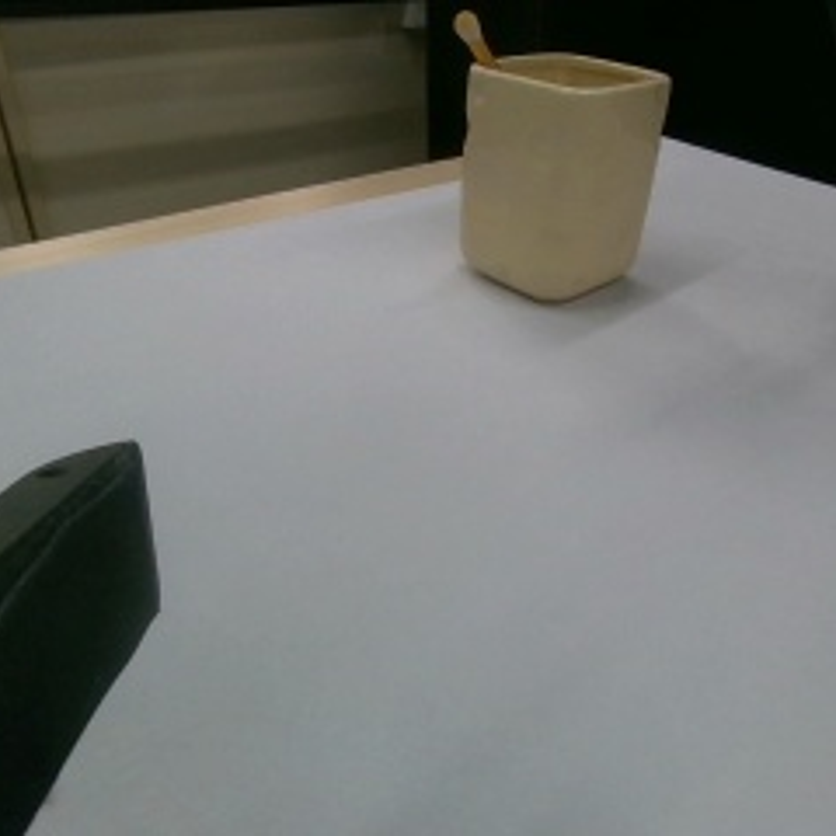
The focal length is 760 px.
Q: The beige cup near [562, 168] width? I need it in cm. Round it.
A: approximately 10 cm
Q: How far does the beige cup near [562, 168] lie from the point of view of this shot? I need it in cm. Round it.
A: approximately 36 cm
